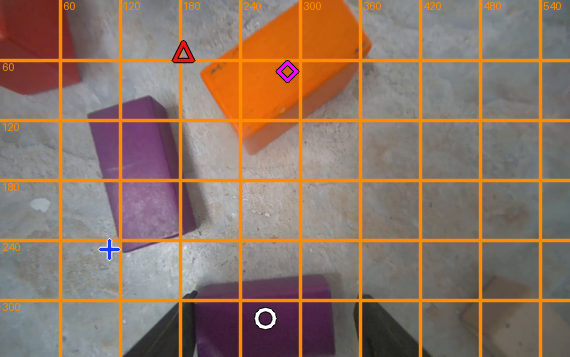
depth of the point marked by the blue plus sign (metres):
0.099
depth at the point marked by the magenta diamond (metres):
0.074
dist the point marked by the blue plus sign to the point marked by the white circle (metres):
0.083
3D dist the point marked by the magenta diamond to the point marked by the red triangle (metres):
0.065
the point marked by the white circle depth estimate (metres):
0.086
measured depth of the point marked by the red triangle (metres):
0.103
